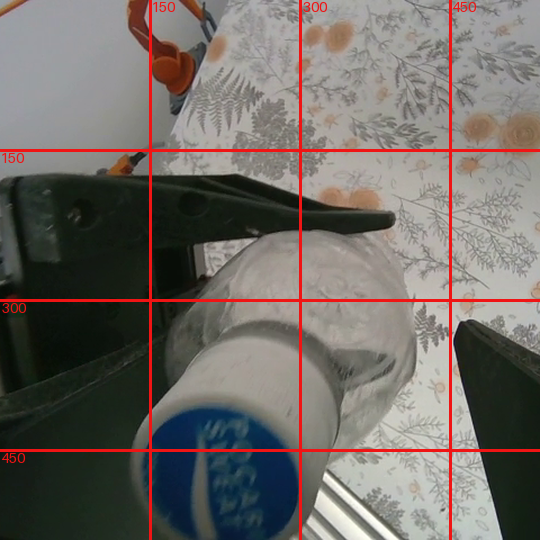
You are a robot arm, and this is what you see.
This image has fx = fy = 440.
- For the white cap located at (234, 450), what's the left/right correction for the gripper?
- left: 12 millimeters
